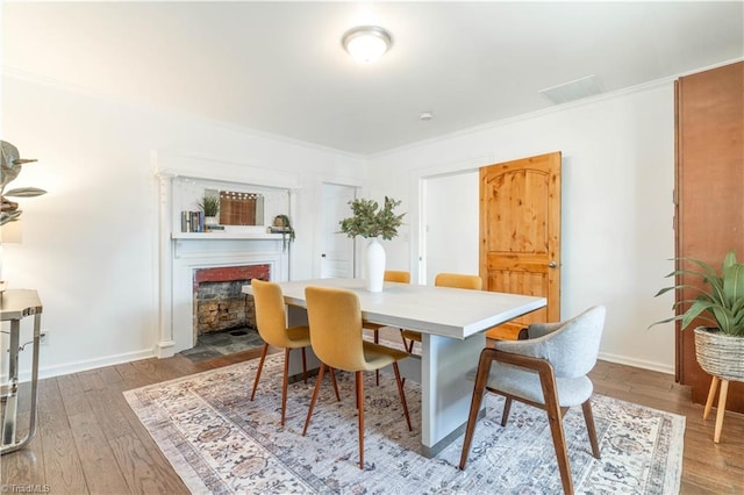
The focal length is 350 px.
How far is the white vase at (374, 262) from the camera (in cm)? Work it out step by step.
Edges: (374, 237), (374, 292)
Actual size ≈ 38.9 cm
Size in the image = 292 - 237 = 55 px
Depth = focal length × actual size / size in the image = 350 × 38.9 / 55 = 247.5 cm
